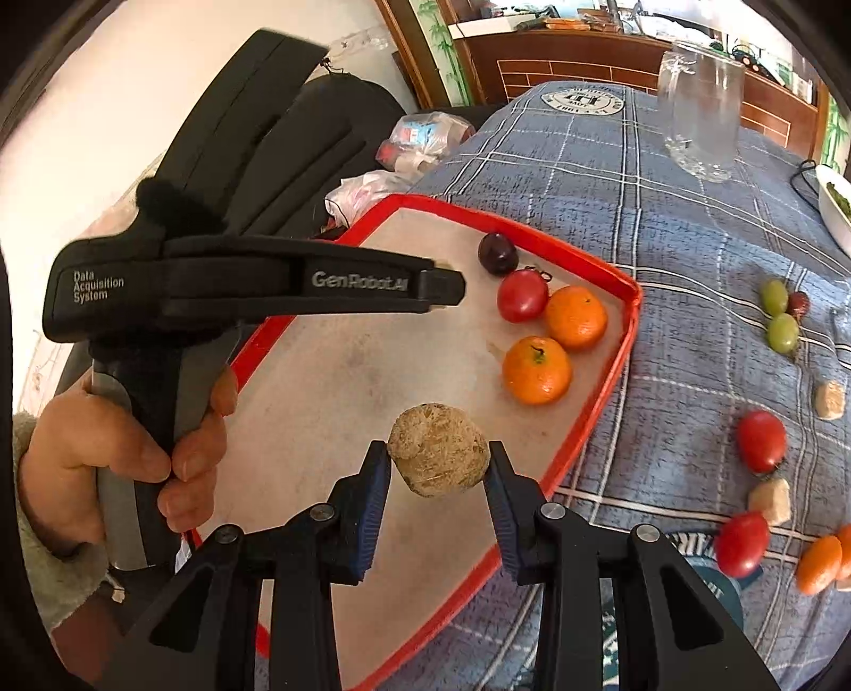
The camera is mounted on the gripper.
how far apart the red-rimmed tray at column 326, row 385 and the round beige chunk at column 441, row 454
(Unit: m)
0.126 m
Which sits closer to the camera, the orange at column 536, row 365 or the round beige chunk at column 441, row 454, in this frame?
The round beige chunk
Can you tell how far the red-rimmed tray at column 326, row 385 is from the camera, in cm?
20.7 cm
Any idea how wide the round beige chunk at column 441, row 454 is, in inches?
1.2 in
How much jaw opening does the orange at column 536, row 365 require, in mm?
34 mm
